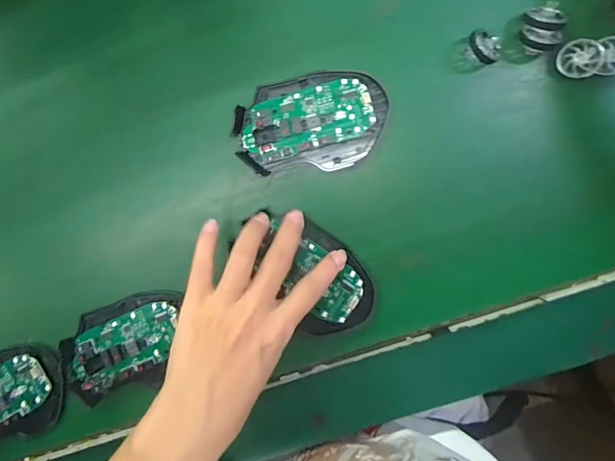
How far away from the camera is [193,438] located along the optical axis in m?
0.25

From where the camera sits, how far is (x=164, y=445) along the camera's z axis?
25.0cm

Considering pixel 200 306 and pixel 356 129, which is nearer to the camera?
pixel 200 306

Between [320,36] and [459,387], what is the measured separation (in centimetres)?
30.1

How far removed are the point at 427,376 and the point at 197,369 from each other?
18.3 centimetres

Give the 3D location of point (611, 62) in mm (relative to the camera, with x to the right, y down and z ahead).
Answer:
(206, -117, 298)

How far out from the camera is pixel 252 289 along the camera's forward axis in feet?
0.87

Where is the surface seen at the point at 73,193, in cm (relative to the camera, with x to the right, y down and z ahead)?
(-60.9, -9.7, 99.0)

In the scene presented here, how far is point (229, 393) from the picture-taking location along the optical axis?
9.96 inches

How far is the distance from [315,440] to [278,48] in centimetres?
32.8

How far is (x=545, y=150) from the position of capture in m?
0.33

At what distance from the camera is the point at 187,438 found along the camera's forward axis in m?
0.25

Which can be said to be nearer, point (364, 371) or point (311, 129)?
point (311, 129)

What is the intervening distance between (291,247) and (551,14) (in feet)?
0.79

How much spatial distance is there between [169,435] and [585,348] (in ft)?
0.96

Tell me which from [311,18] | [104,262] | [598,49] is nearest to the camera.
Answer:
[598,49]

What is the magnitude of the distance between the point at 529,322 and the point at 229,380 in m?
0.23

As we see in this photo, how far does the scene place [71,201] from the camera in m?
1.04

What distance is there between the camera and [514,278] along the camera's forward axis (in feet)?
1.16

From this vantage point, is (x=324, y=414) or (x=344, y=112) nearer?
(x=344, y=112)

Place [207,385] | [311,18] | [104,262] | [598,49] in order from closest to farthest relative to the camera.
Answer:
[207,385] → [598,49] → [311,18] → [104,262]

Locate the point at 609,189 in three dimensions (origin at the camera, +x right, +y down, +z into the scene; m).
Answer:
(0.215, -0.032, 0.324)

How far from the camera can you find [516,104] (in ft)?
1.07
